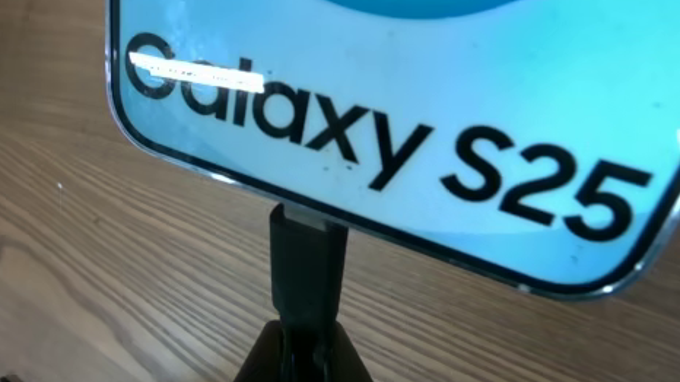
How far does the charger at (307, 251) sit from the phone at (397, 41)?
Roughly 4.1 centimeters
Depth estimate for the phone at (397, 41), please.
Roughly 5.1 centimeters
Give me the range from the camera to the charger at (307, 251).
Roughly 8.0 centimeters
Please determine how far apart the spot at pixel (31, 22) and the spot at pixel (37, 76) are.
Roughly 7.0 centimeters
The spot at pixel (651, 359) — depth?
Roughly 24.4 centimeters
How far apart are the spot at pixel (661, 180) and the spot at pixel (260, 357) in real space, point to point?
Roughly 5.8 centimeters
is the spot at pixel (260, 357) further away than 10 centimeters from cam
Nope
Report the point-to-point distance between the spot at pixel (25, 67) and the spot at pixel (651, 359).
Roughly 59.5 centimeters
